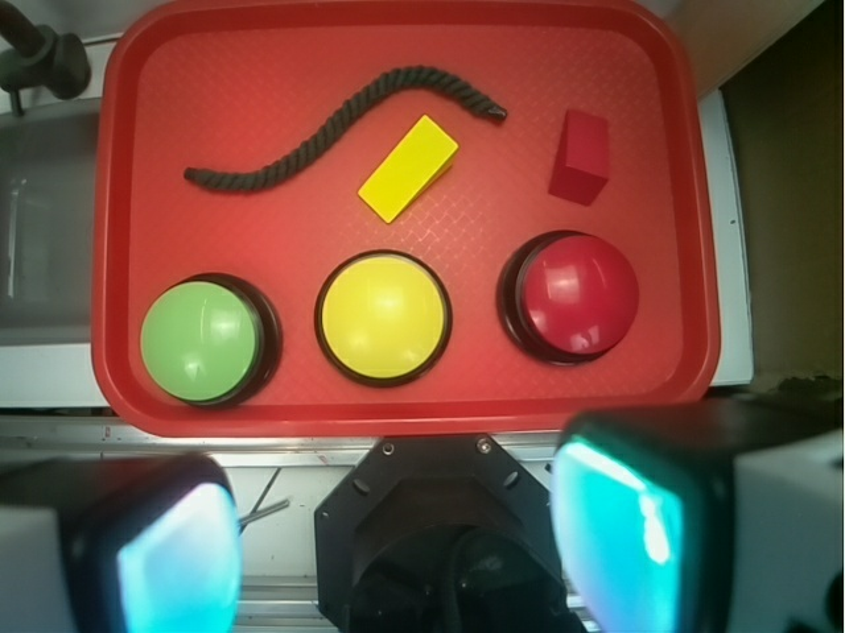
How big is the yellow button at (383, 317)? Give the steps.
Actual size ≈ 7.7 cm
Opposite edges: (336, 365), (430, 271)
Size in pixels = √((430 − 336)² + (365 − 271)²) = 133 px
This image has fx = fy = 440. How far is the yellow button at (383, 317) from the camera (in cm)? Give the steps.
Distance = focal length × actual size ÷ size in pixels = 440 × 7.7 ÷ 133 = 25.5 cm
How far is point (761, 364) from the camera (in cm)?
30.3
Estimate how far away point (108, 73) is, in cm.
28.3
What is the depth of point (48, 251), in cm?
29.5
